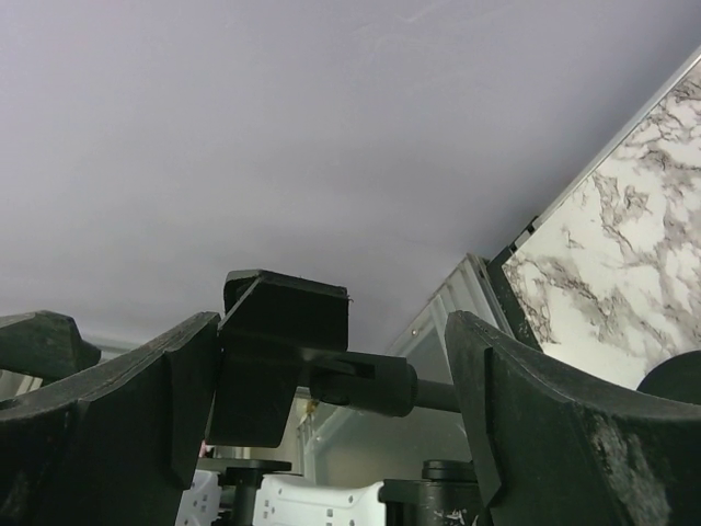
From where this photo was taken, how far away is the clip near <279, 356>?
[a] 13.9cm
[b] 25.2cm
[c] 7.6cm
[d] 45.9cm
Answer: [a] 13.9cm
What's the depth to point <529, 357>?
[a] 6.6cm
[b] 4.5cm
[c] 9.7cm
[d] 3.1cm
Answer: [c] 9.7cm
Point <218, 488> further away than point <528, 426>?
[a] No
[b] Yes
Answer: [b] Yes
